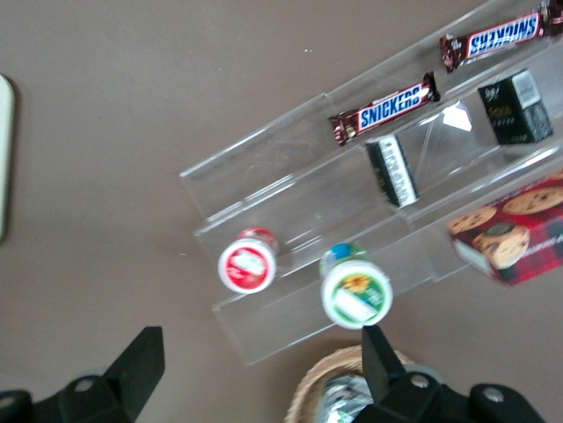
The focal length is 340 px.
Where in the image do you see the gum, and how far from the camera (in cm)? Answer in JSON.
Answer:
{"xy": [355, 291], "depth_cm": 27.6}

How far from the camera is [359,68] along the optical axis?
0.469m

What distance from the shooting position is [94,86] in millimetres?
487

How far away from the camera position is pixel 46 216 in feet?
1.704

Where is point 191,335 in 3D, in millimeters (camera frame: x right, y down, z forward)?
(-151, 197, 541)

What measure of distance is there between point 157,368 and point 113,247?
1.467 ft

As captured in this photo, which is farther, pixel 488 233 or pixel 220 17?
pixel 220 17

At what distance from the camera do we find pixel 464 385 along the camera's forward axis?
0.536 m

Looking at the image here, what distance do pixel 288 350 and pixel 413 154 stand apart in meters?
0.354

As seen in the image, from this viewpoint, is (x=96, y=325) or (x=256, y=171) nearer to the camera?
(x=256, y=171)

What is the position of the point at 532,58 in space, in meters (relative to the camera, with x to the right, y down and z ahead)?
(0.325, -0.202, 0.442)

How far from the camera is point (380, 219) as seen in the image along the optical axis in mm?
496

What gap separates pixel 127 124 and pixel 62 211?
0.172m

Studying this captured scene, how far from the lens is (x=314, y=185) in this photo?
49.4 cm

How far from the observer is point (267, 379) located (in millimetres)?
548

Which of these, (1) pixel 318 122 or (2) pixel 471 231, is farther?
(1) pixel 318 122

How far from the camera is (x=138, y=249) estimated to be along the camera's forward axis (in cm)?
52.2

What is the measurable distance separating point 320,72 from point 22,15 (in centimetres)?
42.8
